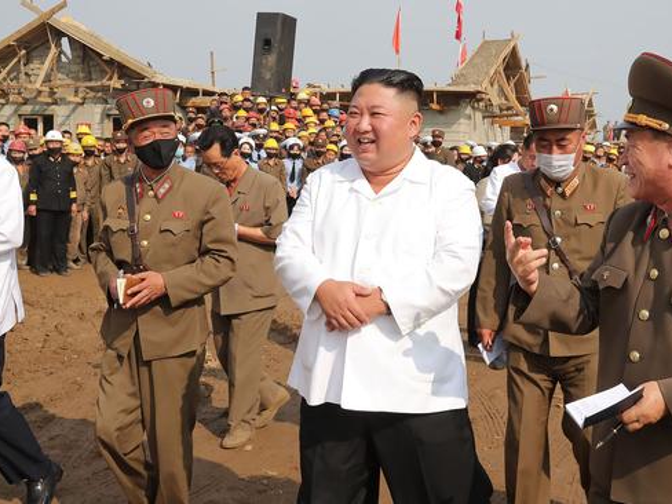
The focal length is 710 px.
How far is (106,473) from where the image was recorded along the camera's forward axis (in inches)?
192

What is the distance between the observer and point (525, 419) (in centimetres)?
375

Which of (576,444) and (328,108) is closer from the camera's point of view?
(576,444)

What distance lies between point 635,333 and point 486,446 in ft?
10.4

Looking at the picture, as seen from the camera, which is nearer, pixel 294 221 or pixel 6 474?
pixel 294 221

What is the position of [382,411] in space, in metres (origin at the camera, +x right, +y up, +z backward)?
(0.17, -0.60, -2.67)

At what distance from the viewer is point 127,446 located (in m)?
3.74

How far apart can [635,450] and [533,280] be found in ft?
2.06

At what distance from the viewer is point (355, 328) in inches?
103

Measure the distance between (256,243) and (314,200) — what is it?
260 centimetres

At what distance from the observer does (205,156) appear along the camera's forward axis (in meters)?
5.38

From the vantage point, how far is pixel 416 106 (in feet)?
9.44

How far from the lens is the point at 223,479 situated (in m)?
4.74

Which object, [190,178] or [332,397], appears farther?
[190,178]

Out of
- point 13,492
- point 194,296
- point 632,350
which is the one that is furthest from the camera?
point 13,492

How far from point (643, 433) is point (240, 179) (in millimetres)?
3963

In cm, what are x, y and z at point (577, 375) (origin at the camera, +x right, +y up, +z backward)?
(130, -66, -375)

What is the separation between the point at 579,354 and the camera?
3660 millimetres

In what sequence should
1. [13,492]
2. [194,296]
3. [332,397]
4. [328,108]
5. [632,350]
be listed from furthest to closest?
1. [328,108]
2. [13,492]
3. [194,296]
4. [332,397]
5. [632,350]

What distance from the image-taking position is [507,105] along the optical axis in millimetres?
25553

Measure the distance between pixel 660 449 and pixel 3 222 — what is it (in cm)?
332

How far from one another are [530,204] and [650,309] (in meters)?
1.81

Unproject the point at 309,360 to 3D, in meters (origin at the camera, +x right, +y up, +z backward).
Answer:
(-0.10, -0.42, -2.80)
